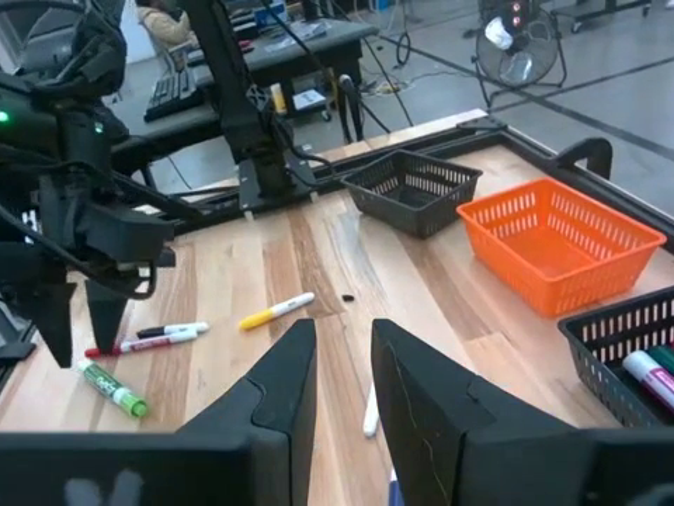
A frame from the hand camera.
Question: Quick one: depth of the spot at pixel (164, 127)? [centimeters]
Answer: About 104.7 centimeters.

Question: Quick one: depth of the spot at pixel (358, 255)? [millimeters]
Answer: About 569 millimeters.

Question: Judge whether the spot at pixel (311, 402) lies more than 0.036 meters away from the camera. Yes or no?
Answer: Yes.

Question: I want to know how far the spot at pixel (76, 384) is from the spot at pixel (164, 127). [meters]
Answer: About 0.734 meters.

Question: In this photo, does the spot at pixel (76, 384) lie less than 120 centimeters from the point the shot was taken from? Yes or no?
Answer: Yes.

